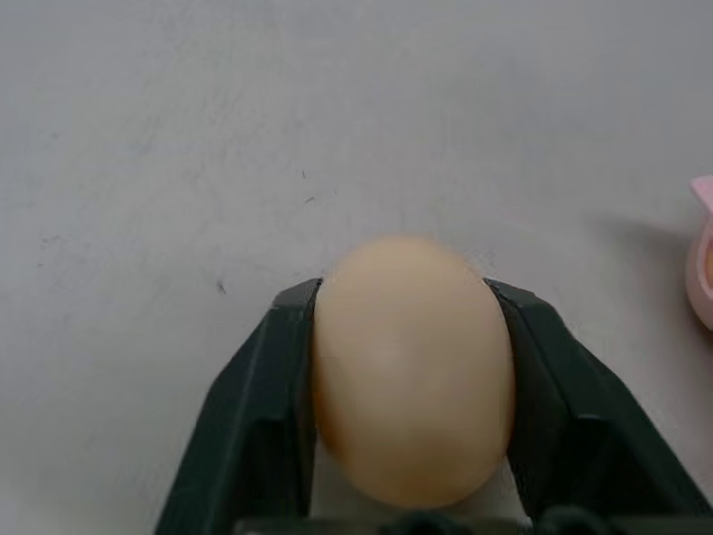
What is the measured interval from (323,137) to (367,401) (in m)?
0.095

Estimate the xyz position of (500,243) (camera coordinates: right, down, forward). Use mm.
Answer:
(40, -8, 123)

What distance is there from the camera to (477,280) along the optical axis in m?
0.081

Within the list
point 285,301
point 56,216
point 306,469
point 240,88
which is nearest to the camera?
point 306,469

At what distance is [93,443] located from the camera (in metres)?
0.088

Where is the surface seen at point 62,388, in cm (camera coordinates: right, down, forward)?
(-6.4, 2.6, 9.4)

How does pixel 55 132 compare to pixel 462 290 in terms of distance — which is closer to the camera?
pixel 462 290

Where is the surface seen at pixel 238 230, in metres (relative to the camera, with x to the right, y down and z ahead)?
(-0.032, -0.011, 0.120)

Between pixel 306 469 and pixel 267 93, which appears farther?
pixel 267 93

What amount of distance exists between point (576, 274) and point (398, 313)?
0.232 feet

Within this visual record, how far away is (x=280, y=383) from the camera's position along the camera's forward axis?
0.210 feet

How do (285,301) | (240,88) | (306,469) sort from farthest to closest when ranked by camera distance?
1. (240,88)
2. (285,301)
3. (306,469)

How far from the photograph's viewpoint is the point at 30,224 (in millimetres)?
114

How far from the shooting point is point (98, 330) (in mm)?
102

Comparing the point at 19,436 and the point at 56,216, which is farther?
the point at 56,216

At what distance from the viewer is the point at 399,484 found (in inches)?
2.79

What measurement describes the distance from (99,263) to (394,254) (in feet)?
0.259

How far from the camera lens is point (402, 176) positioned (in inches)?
5.27

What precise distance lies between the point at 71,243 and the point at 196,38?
0.303ft

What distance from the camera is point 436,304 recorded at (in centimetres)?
7.2

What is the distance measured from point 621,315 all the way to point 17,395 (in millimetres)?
142

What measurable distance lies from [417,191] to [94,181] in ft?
0.306

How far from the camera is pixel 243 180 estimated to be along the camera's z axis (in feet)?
0.423
